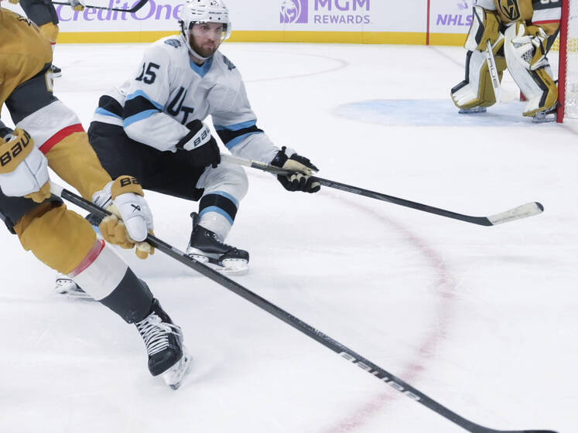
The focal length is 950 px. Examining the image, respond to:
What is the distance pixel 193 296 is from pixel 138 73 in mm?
724

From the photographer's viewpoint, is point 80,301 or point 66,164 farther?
point 80,301

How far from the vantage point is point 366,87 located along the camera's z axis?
7232mm

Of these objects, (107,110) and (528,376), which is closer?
(528,376)

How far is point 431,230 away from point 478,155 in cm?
144

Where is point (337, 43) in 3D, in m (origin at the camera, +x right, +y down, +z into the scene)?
(0.56, -1.98, 10.87)

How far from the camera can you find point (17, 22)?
2077mm

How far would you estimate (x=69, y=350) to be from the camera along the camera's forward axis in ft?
7.40

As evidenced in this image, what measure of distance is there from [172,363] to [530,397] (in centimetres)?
76

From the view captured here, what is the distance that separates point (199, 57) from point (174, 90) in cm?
13

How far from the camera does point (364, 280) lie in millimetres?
2832

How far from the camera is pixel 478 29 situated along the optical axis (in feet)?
19.3

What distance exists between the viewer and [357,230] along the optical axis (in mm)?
3364

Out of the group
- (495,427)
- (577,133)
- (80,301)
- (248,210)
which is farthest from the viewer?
(577,133)

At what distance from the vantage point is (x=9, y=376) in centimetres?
211

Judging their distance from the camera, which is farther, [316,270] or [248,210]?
[248,210]

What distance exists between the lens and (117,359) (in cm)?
220

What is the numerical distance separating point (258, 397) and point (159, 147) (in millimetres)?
1082

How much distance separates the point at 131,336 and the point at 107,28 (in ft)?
30.5

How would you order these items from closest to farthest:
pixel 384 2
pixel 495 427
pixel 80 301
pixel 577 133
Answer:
1. pixel 495 427
2. pixel 80 301
3. pixel 577 133
4. pixel 384 2

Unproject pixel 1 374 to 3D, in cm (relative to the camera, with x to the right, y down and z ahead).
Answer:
(-65, 36, 212)

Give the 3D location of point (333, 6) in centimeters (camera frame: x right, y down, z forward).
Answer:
(52, -242, 1093)

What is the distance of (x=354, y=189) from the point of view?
2.94 m
